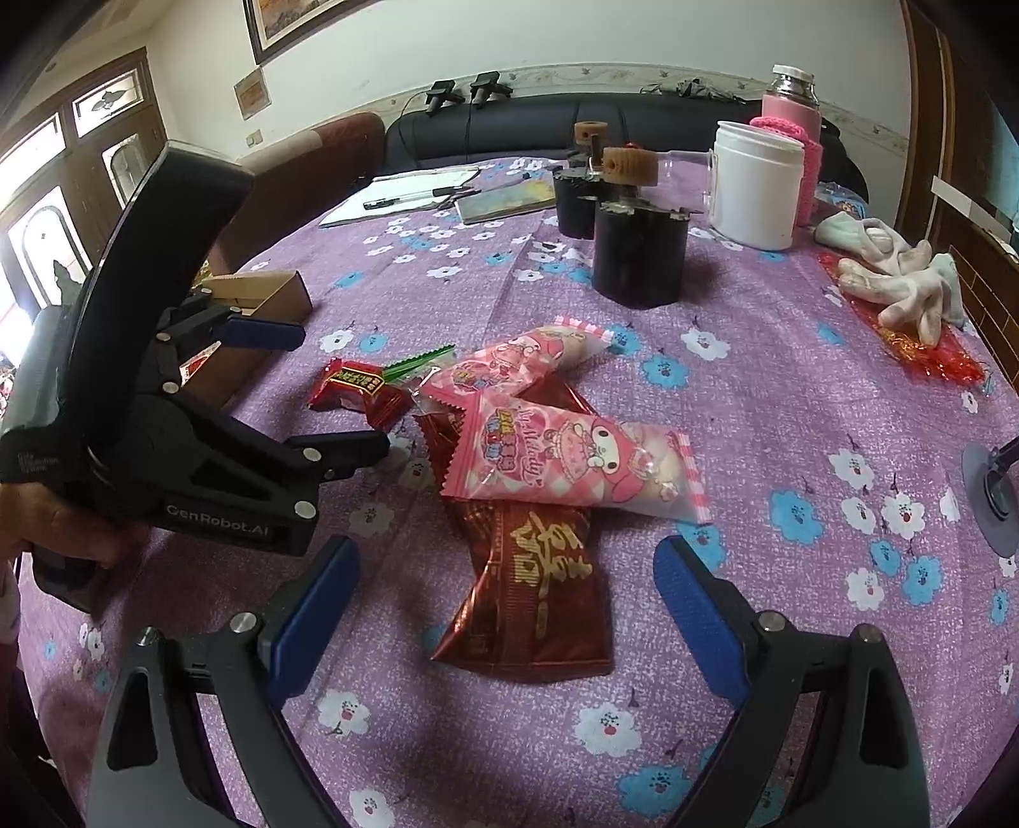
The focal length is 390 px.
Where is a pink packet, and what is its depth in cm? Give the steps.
Pixel: (518, 449)
Edges: (575, 506), (585, 414)
Span in the image = √((585 - 575)² + (506 - 414)²) = 93 px
Real span ≈ 3.1 cm
Distance from the camera = focal length · real span / span in the image = 390 · 3.1 / 93 = 13.0 cm
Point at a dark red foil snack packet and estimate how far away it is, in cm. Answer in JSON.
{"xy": [535, 619], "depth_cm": 10.3}
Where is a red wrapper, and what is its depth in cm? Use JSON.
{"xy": [348, 383], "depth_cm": 18.2}
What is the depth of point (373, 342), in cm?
23.4
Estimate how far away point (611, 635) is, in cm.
11.2
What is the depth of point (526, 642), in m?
0.100
